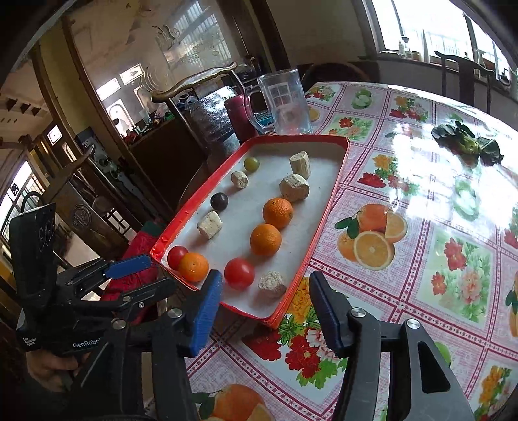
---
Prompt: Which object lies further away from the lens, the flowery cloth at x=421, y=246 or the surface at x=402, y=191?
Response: The surface at x=402, y=191.

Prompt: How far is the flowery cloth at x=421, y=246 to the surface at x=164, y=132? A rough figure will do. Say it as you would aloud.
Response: One hundred twenty-two centimetres.

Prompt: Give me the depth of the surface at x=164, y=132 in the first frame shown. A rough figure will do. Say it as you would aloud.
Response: Ninety-six centimetres.

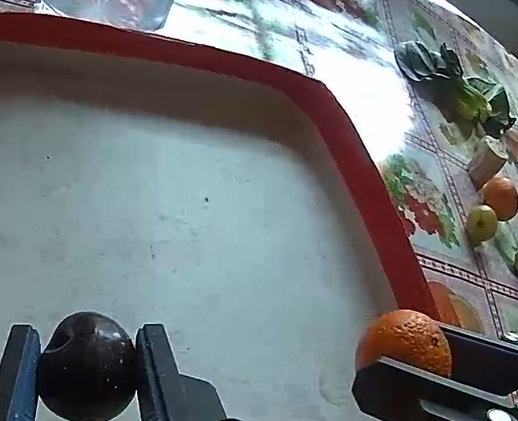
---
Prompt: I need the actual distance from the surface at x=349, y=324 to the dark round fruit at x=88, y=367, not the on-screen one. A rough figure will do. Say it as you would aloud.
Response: Fourteen centimetres.

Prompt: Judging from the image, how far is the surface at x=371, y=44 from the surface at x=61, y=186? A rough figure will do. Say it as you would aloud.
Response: Thirty-five centimetres.

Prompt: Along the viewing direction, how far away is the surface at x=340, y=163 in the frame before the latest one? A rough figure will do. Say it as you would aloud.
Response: Twenty-nine centimetres.

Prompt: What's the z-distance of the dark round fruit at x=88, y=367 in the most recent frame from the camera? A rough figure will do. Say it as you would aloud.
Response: Eleven centimetres.

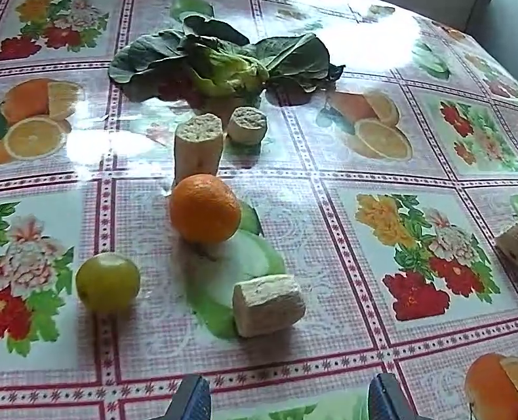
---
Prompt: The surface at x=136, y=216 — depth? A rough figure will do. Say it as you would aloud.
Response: Twenty centimetres.

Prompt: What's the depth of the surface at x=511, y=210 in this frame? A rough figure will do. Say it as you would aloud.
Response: Twenty-seven centimetres.

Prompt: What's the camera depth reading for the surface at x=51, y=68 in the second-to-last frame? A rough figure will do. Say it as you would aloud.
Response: Twenty-two centimetres.

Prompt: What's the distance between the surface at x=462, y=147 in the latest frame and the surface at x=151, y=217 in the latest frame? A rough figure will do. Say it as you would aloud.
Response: Twenty-seven centimetres.

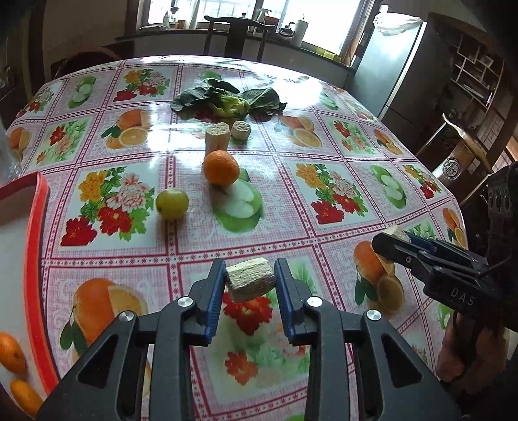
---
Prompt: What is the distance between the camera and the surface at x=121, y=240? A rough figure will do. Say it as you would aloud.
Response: Fourteen centimetres.

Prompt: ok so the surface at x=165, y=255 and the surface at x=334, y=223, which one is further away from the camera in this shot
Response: The surface at x=334, y=223.

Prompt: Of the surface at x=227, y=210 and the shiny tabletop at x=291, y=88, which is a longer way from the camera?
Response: The shiny tabletop at x=291, y=88.

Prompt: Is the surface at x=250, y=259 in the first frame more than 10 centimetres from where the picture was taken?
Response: Yes.

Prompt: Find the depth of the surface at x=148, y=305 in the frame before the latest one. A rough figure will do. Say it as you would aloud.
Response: Seventeen centimetres.

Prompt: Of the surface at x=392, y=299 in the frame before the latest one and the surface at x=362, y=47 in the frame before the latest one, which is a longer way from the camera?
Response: The surface at x=362, y=47 in the frame before the latest one.

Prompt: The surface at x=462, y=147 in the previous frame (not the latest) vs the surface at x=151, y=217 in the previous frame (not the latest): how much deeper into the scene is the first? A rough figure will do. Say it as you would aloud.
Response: Twelve centimetres.

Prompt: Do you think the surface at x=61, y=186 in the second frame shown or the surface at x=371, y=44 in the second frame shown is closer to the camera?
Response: The surface at x=61, y=186 in the second frame shown.

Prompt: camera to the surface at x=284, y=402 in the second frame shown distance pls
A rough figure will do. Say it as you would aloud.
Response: Eighteen centimetres.

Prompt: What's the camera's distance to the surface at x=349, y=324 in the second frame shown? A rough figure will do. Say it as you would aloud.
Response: Twenty-two centimetres.

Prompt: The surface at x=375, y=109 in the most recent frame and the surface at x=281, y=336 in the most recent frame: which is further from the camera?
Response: The surface at x=375, y=109 in the most recent frame.

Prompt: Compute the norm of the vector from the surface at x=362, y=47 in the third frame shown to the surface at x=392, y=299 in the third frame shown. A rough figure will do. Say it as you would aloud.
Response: Twenty-eight centimetres.

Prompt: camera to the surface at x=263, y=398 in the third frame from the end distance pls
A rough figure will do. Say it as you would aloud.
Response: Eighteen centimetres.

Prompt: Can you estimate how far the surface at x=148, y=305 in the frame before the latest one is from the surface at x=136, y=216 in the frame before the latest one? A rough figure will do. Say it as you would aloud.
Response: Five centimetres.

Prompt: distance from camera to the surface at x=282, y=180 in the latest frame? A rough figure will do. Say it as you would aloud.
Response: Twenty-two centimetres.

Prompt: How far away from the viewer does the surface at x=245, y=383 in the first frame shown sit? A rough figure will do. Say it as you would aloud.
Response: Thirteen centimetres.

